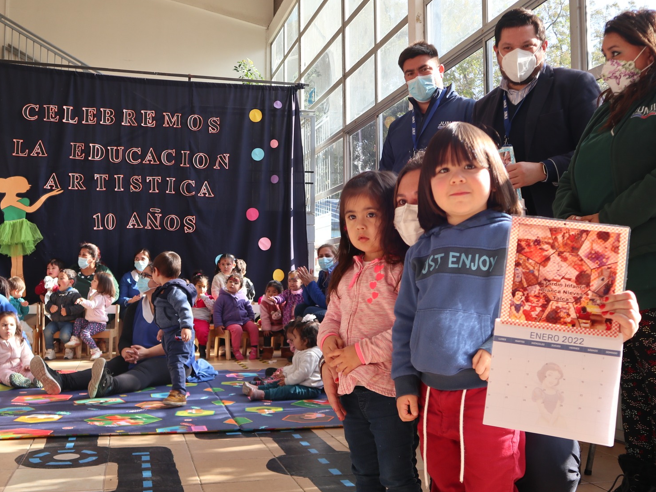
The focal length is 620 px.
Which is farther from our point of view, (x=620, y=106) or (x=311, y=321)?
(x=311, y=321)

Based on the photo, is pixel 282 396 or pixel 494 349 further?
pixel 282 396

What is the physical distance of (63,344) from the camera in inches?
251

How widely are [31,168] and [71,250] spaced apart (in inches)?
38.0

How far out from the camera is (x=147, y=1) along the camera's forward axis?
402 inches

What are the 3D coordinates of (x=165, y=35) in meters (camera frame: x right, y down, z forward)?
(-2.73, -3.53, 10.23)

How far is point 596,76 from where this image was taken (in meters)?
3.27

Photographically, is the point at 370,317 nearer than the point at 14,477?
Yes

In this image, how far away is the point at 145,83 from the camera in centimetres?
690

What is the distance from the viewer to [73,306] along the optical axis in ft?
19.8

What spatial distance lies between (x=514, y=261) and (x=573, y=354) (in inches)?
7.3

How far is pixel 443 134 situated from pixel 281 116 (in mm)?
6163

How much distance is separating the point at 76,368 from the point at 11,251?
5.58 ft

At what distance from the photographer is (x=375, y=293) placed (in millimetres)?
1602

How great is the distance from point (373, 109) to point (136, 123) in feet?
8.71

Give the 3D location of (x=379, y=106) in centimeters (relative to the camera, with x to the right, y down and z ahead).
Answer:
(53, -145, 642)

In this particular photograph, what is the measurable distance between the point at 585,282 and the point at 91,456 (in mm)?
2240

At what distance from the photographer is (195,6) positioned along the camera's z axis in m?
10.4

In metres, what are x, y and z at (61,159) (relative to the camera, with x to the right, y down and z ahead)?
(-2.90, -0.94, 6.58)

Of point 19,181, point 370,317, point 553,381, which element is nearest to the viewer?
point 553,381

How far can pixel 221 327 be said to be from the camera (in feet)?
20.5

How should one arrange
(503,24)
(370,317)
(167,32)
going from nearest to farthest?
1. (370,317)
2. (503,24)
3. (167,32)

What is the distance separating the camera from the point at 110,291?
621 centimetres
